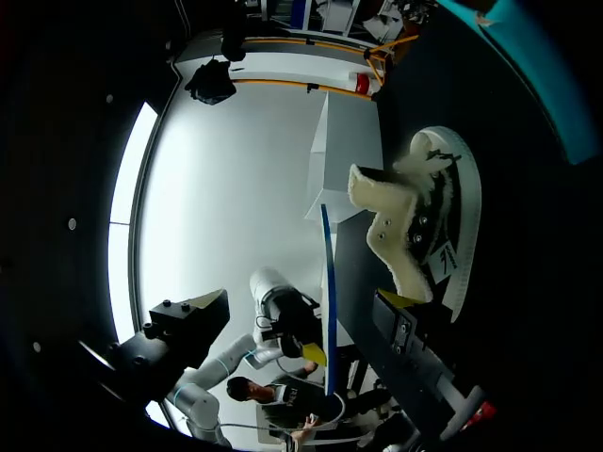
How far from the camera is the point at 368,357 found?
35.3 centimetres

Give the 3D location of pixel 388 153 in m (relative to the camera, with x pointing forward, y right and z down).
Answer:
(0.395, 0.194, -0.158)

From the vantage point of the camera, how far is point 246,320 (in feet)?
5.258

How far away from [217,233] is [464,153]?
5.741 ft

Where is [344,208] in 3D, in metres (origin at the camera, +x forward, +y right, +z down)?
(0.537, 0.116, -0.044)

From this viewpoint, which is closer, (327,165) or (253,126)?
(327,165)

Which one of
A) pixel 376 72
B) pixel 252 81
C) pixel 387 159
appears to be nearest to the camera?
pixel 387 159

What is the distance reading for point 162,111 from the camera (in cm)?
160.3

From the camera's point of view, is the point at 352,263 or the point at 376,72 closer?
the point at 352,263

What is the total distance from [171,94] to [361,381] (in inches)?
156.35

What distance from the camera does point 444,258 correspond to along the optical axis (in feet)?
0.514

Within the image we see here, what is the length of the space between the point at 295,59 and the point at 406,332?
233.3 centimetres

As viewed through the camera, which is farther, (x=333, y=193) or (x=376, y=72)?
(x=376, y=72)

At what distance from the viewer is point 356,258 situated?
548mm

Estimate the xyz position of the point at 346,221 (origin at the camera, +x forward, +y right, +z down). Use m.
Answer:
(0.693, 0.156, -0.009)

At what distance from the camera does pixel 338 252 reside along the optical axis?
75.0 cm

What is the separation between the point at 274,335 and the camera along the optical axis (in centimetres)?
28.8

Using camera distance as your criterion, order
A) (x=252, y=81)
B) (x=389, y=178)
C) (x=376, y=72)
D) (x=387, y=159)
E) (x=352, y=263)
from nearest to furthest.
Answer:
1. (x=389, y=178)
2. (x=387, y=159)
3. (x=352, y=263)
4. (x=252, y=81)
5. (x=376, y=72)

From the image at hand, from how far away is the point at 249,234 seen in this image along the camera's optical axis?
1655mm

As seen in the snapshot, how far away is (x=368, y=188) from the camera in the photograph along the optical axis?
0.221 meters

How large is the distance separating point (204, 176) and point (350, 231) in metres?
1.538

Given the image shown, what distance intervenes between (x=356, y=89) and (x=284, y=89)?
31.22 inches

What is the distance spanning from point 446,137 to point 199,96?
1.651 meters
